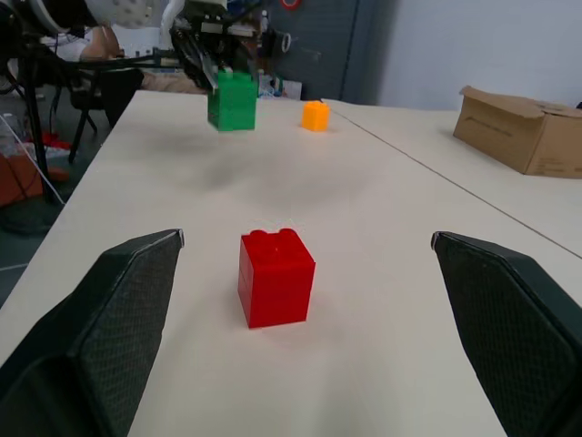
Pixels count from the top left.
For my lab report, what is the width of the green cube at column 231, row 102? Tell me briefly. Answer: Somewhere near 1.6 inches.
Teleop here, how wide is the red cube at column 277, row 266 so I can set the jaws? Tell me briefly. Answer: Somewhere near 1.5 inches.
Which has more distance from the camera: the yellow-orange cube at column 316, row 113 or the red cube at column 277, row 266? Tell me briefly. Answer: Looks like the yellow-orange cube.
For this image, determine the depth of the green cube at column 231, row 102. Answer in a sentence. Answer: The depth is 12.0 inches.
